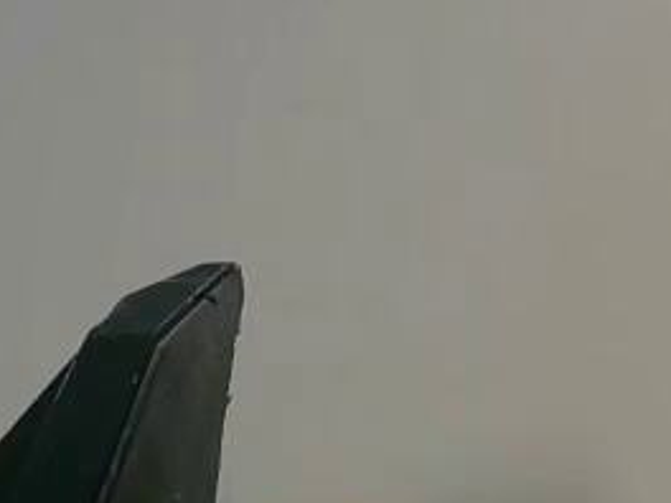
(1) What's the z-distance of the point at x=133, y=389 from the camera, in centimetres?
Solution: 9.8 cm.
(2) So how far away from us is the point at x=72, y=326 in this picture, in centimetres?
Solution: 27.7 cm.
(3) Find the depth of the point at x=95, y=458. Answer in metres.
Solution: 0.090 m.
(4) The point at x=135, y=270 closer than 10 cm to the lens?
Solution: No.
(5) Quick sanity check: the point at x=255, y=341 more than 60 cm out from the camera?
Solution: No.
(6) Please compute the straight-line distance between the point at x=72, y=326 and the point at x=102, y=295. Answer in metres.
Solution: 0.011 m.
